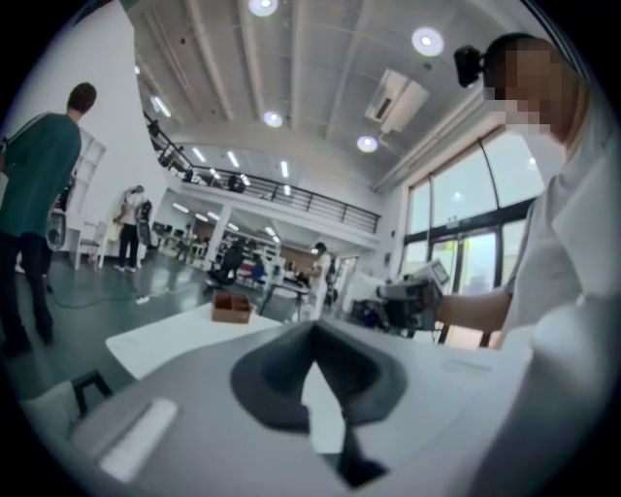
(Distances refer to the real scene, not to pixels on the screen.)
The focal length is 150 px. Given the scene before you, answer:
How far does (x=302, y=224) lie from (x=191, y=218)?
6.779 m

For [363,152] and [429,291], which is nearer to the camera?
[429,291]

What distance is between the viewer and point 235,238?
180.42 inches

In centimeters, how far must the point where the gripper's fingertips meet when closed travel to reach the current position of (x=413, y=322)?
27.1

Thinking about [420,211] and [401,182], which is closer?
[420,211]

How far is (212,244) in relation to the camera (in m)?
4.099

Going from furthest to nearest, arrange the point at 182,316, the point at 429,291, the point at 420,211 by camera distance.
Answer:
1. the point at 420,211
2. the point at 182,316
3. the point at 429,291

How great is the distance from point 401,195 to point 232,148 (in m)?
6.480

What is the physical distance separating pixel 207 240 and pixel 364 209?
7870 mm

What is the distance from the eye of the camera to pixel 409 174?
3579mm

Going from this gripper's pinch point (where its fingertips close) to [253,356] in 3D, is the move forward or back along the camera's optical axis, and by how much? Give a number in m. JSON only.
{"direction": "back", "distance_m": 0.054}

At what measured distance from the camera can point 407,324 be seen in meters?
0.261

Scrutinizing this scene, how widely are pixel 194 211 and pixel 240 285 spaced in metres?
5.259

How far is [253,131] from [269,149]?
1257mm

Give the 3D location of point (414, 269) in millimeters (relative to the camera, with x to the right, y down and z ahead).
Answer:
(2608, 514, 3227)

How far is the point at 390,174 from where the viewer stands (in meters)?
4.048

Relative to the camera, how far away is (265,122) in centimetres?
480.2

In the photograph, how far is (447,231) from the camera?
7.803 feet

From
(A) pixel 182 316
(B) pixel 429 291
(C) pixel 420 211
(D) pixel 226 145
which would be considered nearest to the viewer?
(B) pixel 429 291

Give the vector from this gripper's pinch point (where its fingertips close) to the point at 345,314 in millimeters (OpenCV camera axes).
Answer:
(1064, 2003, 4147)

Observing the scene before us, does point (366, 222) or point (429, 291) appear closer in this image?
point (429, 291)

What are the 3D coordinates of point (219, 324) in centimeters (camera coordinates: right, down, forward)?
(-43.1, 35.6, 57.6)

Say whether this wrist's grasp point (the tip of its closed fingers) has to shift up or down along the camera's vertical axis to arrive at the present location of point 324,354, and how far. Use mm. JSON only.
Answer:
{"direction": "down", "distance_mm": 19}

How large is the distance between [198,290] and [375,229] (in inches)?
216.53

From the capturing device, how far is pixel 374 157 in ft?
15.832

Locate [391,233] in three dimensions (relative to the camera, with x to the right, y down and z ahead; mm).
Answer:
(2406, -470, 4062)

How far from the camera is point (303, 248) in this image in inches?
322.04
